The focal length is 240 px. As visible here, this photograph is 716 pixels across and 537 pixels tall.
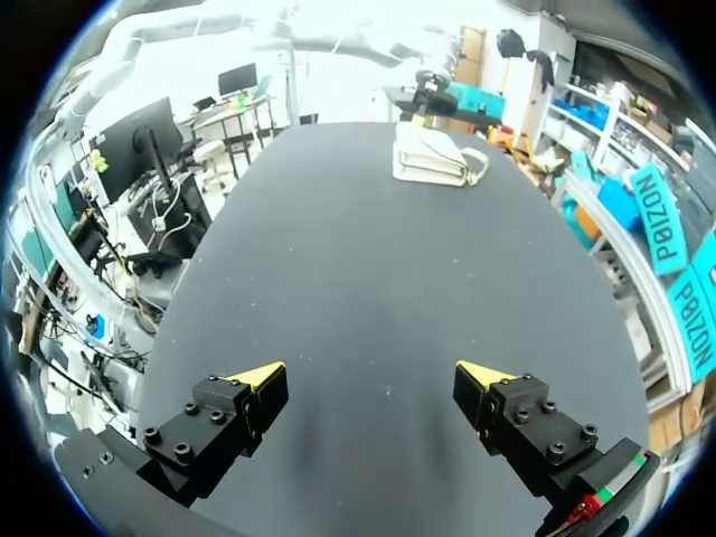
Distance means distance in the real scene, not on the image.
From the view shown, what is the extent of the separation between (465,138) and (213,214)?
6.357ft

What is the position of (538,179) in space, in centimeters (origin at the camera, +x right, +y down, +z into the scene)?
(191.1, -112.1, 202.9)

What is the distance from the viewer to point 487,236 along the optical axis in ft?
1.044

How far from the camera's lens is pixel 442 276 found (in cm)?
26.6

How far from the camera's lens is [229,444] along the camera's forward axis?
0.052 m

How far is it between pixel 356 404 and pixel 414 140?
0.465 metres

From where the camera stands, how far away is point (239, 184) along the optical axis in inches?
15.71

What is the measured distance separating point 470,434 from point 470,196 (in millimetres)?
378

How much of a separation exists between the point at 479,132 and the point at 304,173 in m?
1.405

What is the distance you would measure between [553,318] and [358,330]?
9.59 inches

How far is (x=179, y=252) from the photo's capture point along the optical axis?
0.961 metres

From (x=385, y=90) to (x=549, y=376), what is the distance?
6.635 ft

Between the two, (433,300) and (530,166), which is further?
(530,166)

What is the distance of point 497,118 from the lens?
1.087 m

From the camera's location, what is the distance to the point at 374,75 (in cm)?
201.5

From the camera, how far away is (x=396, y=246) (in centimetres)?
29.3

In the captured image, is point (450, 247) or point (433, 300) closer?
point (433, 300)

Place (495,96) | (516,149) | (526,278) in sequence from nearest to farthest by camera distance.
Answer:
(526,278) → (495,96) → (516,149)

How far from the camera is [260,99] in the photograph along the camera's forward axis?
4.615 ft

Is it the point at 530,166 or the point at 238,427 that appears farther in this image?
the point at 530,166

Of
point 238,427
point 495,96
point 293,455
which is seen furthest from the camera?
point 495,96

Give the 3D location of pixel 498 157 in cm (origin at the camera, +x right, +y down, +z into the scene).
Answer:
(37.9, -35.8, 56.3)

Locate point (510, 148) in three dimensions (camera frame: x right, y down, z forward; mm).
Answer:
(2031, -1883, 2623)
